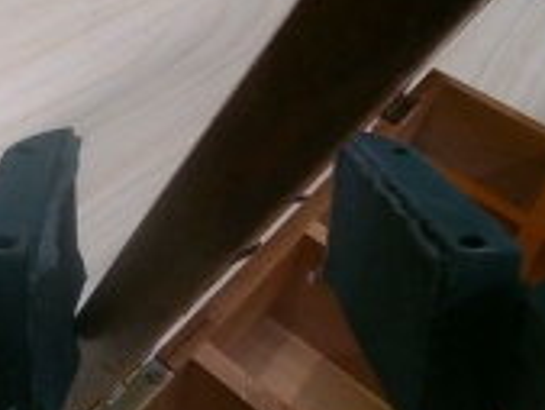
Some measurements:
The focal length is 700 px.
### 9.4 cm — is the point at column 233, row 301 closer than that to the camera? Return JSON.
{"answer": false}

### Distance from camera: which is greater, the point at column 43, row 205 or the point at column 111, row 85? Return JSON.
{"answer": "point at column 111, row 85"}

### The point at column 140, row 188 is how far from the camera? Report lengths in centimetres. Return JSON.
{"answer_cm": 30.3}

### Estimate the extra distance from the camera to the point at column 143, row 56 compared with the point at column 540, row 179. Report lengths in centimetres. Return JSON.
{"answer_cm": 4.9}

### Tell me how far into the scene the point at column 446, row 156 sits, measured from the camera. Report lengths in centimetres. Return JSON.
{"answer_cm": 34.1}

